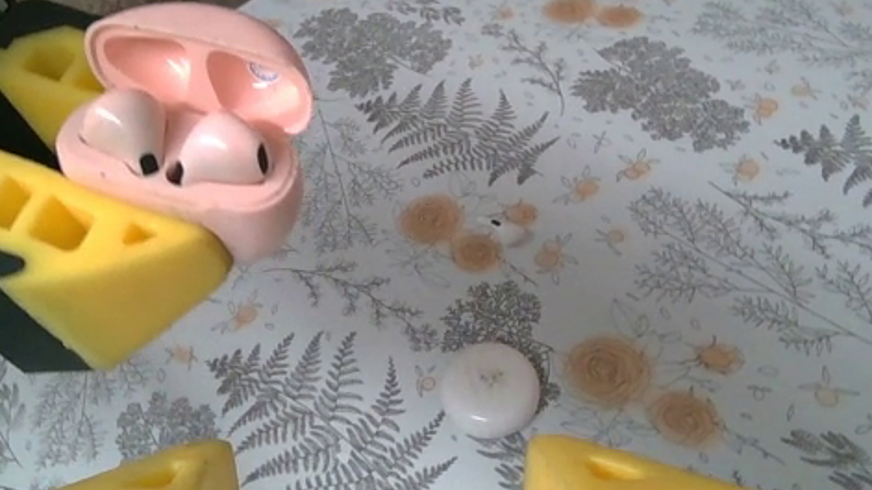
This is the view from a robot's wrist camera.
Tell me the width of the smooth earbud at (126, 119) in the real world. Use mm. 15 mm.
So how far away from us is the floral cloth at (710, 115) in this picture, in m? 0.470 m.
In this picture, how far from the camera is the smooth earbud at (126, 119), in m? 0.134 m.
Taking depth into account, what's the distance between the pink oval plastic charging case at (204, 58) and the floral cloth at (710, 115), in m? 0.417 m.
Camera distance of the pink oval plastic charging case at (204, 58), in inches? 5.5 in.
